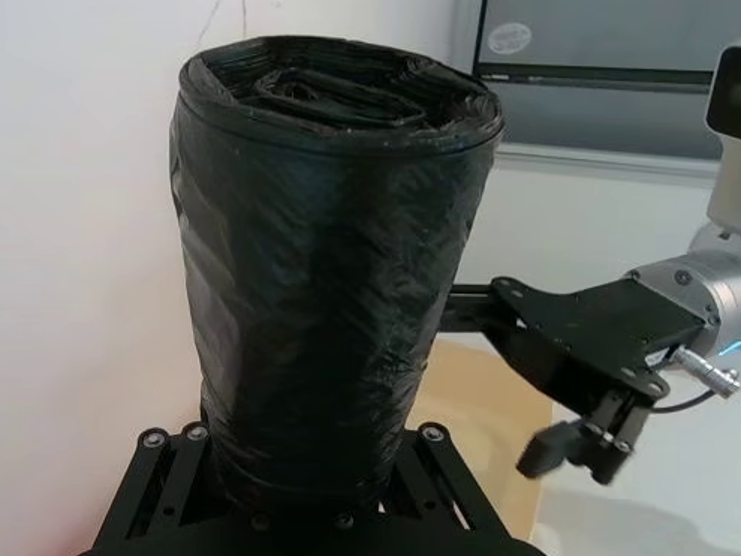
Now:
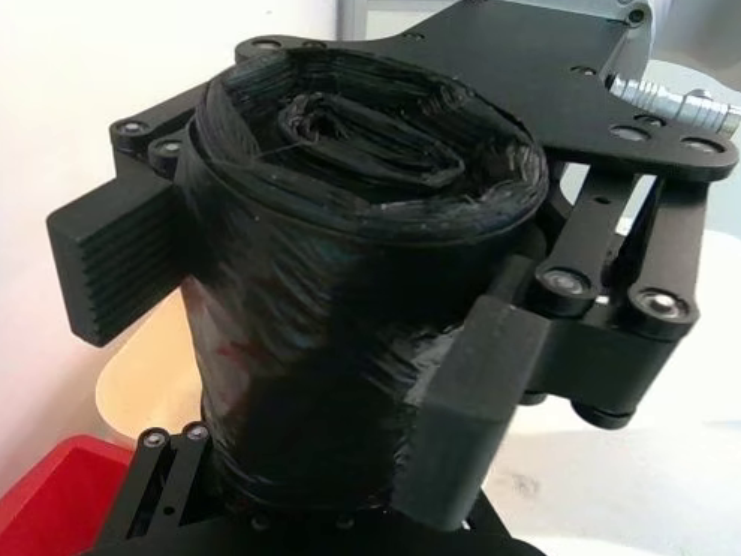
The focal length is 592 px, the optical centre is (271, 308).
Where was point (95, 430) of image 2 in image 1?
hidden
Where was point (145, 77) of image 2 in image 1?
hidden
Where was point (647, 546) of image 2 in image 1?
out of view
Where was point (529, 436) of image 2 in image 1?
out of view
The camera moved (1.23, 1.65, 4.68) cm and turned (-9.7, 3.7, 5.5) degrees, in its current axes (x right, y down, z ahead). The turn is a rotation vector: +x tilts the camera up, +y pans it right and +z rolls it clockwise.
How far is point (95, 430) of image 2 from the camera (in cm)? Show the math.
Match in image 1: hidden, so can't triangulate
Depth by eye ≈ 45.2 cm
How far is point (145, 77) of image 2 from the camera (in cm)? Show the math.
Match in image 1: hidden, so can't triangulate
Depth by eye ≈ 42.8 cm
